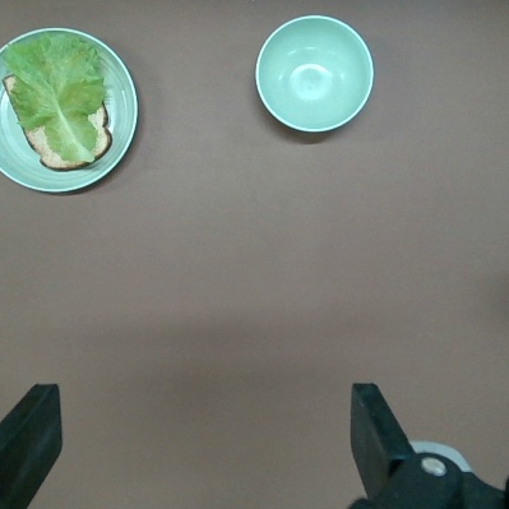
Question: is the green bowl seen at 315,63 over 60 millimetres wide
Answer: yes

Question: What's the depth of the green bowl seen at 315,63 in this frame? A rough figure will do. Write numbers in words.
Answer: six hundred four millimetres

